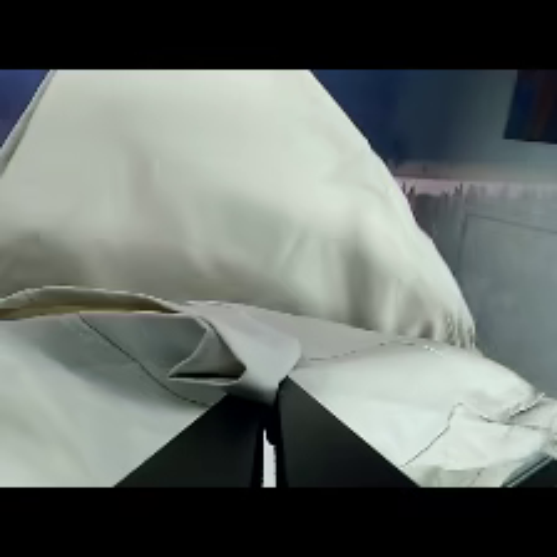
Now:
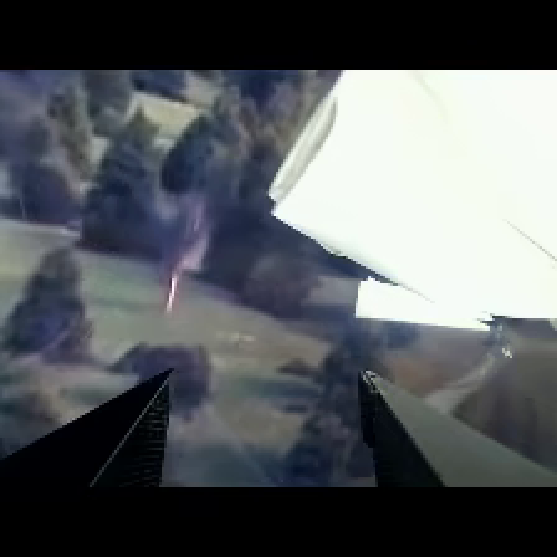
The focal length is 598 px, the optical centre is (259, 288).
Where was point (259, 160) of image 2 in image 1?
out of view
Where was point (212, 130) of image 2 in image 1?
out of view
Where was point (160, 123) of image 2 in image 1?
out of view
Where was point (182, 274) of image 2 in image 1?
out of view
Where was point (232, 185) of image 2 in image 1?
out of view
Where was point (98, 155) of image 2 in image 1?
out of view
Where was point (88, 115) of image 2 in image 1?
out of view
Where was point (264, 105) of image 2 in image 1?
out of view
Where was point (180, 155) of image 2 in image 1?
out of view
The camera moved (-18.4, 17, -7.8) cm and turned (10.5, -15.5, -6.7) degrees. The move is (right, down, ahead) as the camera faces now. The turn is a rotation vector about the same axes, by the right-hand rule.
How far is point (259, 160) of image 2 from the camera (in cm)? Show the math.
Same point in image 1: out of view, so can't triangulate
Depth by eye ≈ 34.3 cm
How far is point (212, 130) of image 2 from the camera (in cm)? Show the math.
Same point in image 1: out of view, so can't triangulate
Depth by eye ≈ 32.9 cm
